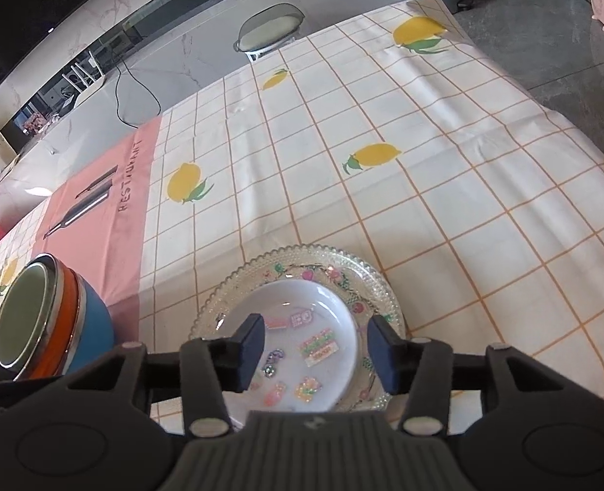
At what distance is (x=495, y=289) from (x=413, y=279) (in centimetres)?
5.3

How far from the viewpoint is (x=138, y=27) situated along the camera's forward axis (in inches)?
53.96

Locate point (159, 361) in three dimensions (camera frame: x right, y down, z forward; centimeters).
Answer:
(-3.9, 3.1, 9.0)

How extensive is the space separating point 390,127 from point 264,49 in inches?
40.32

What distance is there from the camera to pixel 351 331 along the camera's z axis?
20.2 centimetres

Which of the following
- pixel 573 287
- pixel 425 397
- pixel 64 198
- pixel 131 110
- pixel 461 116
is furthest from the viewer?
pixel 131 110

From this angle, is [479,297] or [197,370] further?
[479,297]

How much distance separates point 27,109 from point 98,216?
1.766m

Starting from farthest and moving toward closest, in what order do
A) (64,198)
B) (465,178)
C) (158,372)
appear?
(64,198)
(465,178)
(158,372)

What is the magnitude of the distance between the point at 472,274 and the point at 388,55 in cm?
29.5

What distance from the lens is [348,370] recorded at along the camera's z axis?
0.628ft

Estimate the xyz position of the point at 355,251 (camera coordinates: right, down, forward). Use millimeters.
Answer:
(37, 4, 255)

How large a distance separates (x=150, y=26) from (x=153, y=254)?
1.570 metres

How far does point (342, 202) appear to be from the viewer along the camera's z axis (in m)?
0.283

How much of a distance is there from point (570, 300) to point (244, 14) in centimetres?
147.6

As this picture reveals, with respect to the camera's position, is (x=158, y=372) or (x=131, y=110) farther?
(x=131, y=110)

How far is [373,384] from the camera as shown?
0.184 m

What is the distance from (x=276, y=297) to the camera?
0.238 metres

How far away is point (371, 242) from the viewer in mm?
254

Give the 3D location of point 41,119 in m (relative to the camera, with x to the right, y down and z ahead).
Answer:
(-1.439, -0.676, 1.531)

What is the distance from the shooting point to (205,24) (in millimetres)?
1227

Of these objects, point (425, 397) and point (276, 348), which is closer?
point (425, 397)

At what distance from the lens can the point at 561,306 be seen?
174 millimetres
